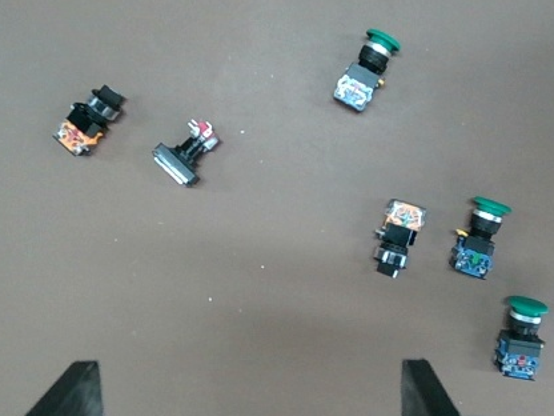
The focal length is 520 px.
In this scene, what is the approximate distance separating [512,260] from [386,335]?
0.152 meters

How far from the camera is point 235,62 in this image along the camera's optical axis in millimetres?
538

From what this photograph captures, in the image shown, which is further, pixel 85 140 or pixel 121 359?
pixel 121 359

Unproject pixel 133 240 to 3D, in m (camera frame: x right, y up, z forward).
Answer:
(-0.155, -0.035, 0.563)

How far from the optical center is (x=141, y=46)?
54.5 cm

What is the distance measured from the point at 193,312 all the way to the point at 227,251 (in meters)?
0.077

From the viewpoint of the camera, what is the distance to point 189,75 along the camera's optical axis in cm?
54.3

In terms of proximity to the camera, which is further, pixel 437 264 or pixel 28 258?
pixel 28 258

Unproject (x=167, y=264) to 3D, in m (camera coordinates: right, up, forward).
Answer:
(-0.119, -0.061, 0.562)

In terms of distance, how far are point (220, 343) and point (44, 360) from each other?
201 mm

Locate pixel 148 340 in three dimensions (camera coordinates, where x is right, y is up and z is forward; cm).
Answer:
(-14.1, -14.5, 57.1)

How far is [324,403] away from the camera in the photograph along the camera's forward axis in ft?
1.838

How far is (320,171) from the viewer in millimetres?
540

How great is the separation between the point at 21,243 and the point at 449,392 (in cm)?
49.2

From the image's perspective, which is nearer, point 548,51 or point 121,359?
point 548,51

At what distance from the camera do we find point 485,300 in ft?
1.761

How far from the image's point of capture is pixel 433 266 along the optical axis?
0.538 meters

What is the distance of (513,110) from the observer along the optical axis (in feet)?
1.701

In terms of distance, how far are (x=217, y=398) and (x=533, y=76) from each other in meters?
0.475

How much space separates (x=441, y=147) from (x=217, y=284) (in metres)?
0.277

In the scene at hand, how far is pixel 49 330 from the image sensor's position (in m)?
0.580
